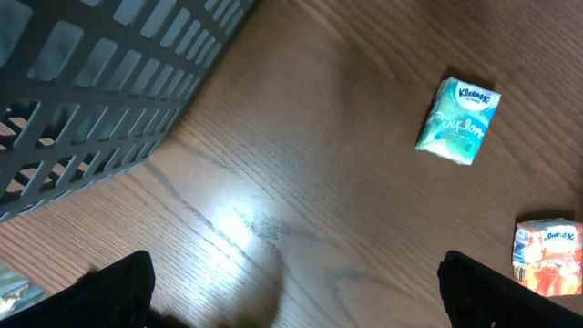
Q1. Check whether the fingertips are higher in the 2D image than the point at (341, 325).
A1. Yes.

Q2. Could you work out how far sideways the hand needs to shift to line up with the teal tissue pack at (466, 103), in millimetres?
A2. It comes to 165 millimetres right.

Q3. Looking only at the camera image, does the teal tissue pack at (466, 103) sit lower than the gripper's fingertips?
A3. No.

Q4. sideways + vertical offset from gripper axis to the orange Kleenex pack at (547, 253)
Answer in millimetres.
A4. You'd move 254 millimetres right and 136 millimetres down.

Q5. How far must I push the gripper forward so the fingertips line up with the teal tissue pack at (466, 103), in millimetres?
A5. I'd say 207 millimetres.

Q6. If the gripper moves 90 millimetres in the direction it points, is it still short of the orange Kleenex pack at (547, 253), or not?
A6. Yes

